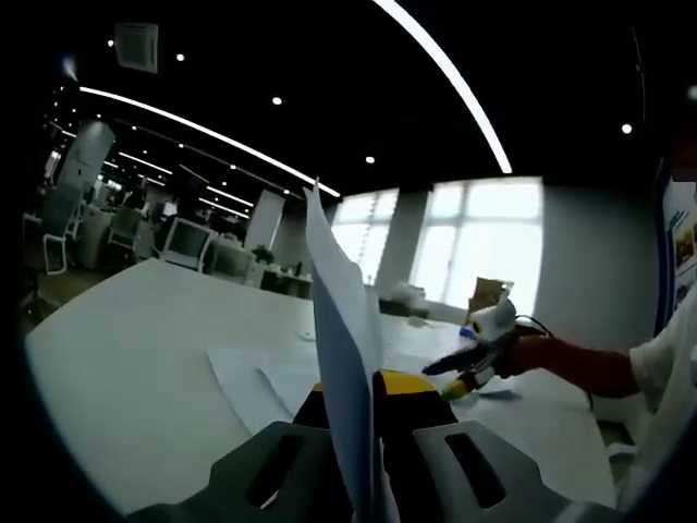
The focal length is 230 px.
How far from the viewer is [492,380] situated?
0.43m

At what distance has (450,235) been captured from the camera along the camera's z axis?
2.98 meters

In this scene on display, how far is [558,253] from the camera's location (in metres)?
1.90

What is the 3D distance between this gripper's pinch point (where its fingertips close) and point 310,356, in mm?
286

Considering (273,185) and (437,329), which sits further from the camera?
(273,185)

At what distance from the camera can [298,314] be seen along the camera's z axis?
699 millimetres

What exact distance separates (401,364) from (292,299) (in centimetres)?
64.9

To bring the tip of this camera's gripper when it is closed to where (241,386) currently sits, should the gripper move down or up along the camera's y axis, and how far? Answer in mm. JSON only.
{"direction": "down", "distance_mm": 83}

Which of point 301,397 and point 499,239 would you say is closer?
point 301,397

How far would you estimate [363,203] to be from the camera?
4.54 meters

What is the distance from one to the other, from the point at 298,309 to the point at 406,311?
200.9cm

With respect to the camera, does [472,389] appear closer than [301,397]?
No

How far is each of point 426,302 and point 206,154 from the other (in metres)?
5.36

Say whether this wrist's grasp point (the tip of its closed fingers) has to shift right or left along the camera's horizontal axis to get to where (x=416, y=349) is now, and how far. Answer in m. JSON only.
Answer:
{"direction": "right", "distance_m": 0.147}

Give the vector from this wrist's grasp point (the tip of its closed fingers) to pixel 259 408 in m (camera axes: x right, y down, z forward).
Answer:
(-0.103, 0.090, 0.046)

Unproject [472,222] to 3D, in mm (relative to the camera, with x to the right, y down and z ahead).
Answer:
(1369, -529, 2802)

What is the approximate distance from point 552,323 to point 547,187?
1.64m

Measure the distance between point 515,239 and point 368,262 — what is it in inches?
93.79

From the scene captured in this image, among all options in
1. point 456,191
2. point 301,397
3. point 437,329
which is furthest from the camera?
point 456,191

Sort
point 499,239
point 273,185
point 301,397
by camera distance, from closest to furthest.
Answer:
point 301,397 < point 499,239 < point 273,185

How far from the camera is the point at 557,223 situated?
196.1cm

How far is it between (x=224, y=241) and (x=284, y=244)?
134.50 inches

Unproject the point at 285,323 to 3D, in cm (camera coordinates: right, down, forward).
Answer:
(-20.9, 15.2, 53.7)

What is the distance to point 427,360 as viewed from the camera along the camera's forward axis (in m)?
0.55

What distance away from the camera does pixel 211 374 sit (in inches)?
7.38

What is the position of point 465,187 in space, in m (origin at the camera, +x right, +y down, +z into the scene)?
(1.402, -1.084, 3.002)

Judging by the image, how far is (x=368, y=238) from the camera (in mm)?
4108
